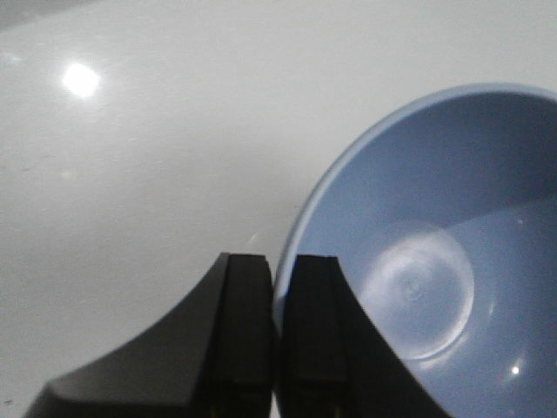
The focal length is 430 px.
| pixel (43, 247) distance to camera (cm) | 25 |
| d(pixel (40, 268), pixel (541, 154)) (cm) | 26 |
| deeper object, pixel (446, 47) vs pixel (388, 212) | pixel (446, 47) |
| closest to lens, pixel (347, 200) or pixel (298, 209) | pixel (347, 200) |
| camera depth of pixel (40, 268) (cm) | 25 |
| sensor-to-pixel (541, 154) distance (cm) | 15 |
| point-to-point distance pixel (298, 209)–pixel (43, 247) (cm) | 15 |
